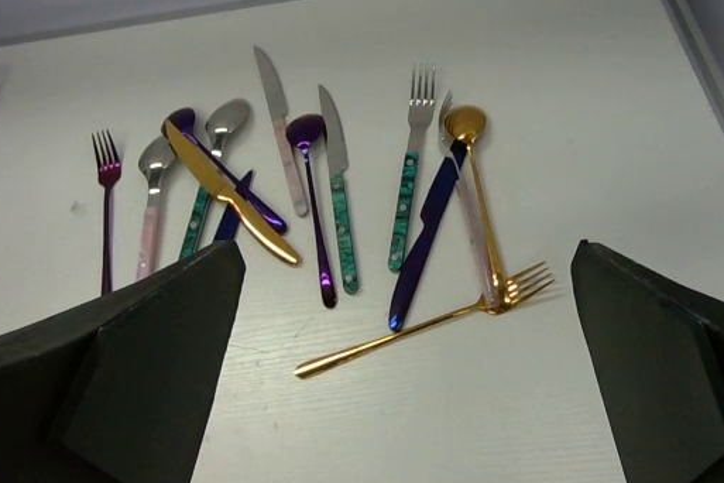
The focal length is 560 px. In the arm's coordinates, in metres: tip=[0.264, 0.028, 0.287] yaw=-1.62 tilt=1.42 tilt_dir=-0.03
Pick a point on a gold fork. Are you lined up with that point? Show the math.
Gold fork: pixel (421, 324)
Spot straight below the gripper: (458, 421)
Gap right in the image ≈ -0.026 m
Gap up in the image ≈ 0.071 m
Image right, in the arm's axes = (cos(yaw), sin(yaw)) = (cos(-1.62), sin(-1.62)) = (-0.049, -0.999)
Image up, in the arm's axes = (-sin(yaw), cos(yaw)) = (0.999, -0.049)
Move = gap right × image right + gap up × image up = -0.026 × (-0.049, -0.999) + 0.071 × (0.999, -0.049) = (0.072, 0.022) m
New position = tip + move = (0.264, 0.028) + (0.072, 0.022) = (0.336, 0.050) m
Distance to move = √(0.072² + 0.022²) = 0.075 m
Lined up (within 0.02 m)? 0.075 ≥ 0.02, so no
